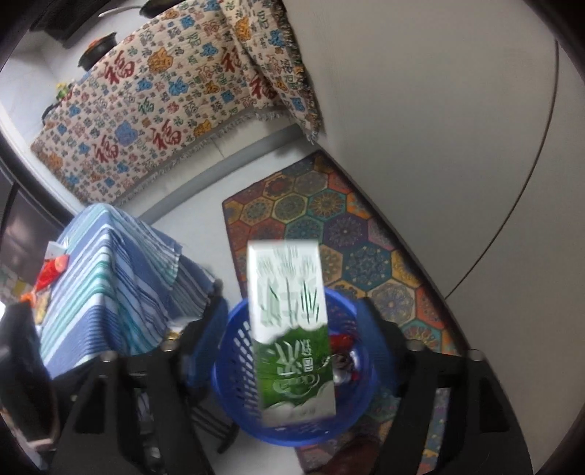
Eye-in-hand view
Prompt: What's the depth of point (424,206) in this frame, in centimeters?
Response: around 34.3 cm

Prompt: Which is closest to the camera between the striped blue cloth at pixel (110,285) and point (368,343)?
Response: point (368,343)

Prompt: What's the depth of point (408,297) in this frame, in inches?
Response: around 20.2 in

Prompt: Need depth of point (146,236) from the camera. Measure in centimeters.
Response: around 39.9 cm

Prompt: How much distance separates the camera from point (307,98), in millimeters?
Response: around 531 mm

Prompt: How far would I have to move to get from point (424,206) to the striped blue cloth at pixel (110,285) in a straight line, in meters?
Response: around 0.488 m

